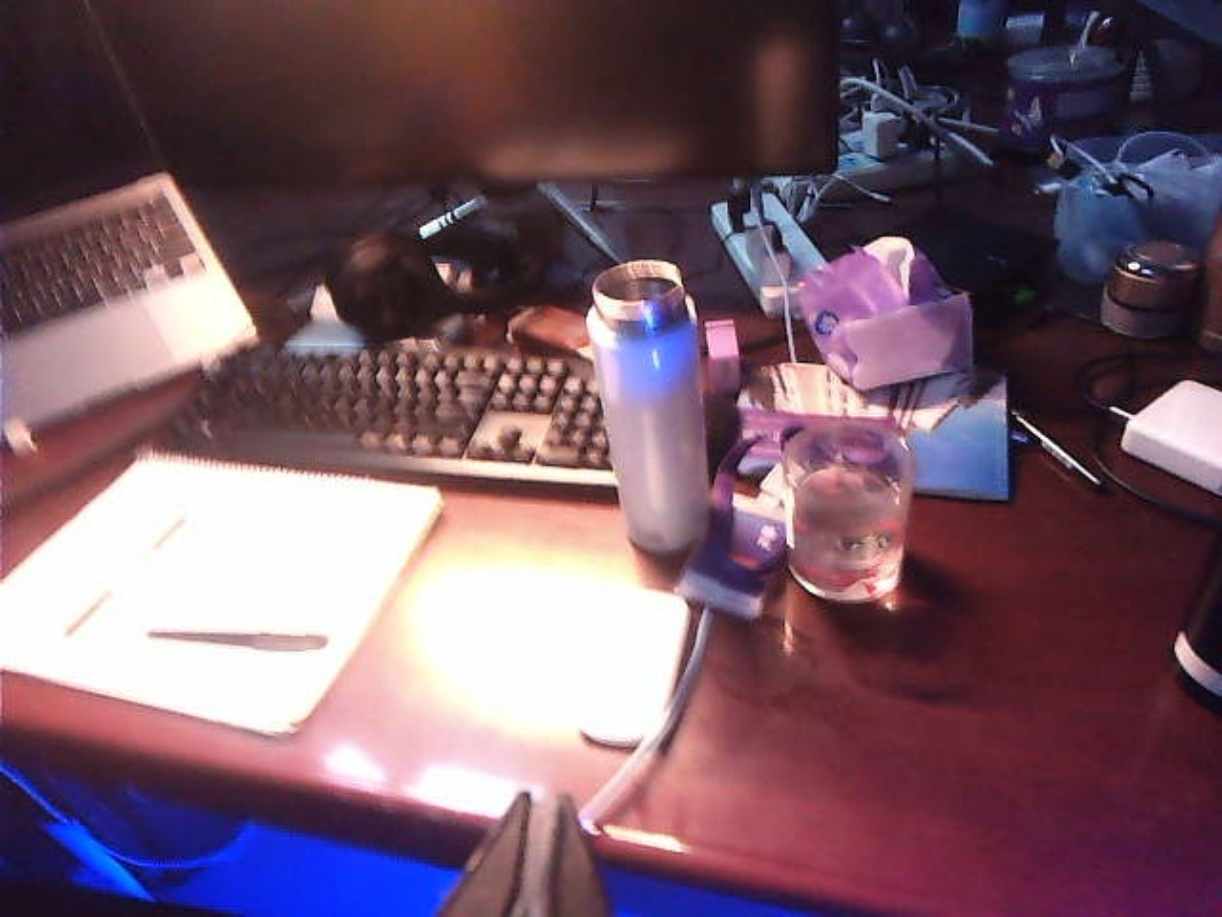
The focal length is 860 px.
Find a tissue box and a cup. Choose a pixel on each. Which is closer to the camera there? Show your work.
Tissue box: at (884, 319), depth ≈ 66.8 cm
Cup: at (850, 467), depth ≈ 52.7 cm
Comparison: 52.7 < 66.8
Answer: cup
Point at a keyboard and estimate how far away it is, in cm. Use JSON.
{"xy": [401, 409], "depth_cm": 74.6}
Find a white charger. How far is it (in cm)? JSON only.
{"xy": [1173, 434], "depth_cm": 60.4}
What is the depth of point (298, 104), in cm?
84.6
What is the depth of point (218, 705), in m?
0.550
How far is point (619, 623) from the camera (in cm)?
56.3
